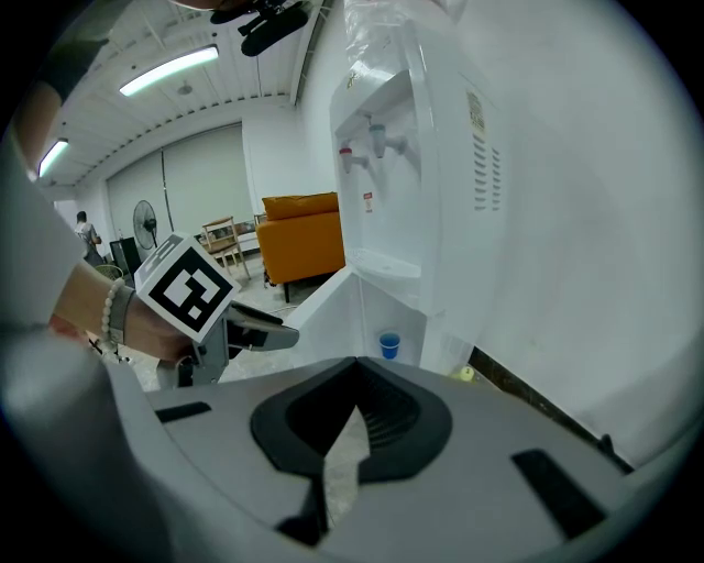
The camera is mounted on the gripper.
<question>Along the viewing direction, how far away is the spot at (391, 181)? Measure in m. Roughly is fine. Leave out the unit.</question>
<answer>0.26</answer>
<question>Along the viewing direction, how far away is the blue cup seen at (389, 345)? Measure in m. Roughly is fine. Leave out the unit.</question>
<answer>0.51</answer>
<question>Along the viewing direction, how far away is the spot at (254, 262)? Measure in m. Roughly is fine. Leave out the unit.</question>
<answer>2.23</answer>
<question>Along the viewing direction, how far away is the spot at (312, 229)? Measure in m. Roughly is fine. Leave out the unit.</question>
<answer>0.99</answer>
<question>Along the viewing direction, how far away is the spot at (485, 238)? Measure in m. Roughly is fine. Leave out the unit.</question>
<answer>0.26</answer>
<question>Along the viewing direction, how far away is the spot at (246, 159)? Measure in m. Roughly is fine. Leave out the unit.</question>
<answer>2.21</answer>
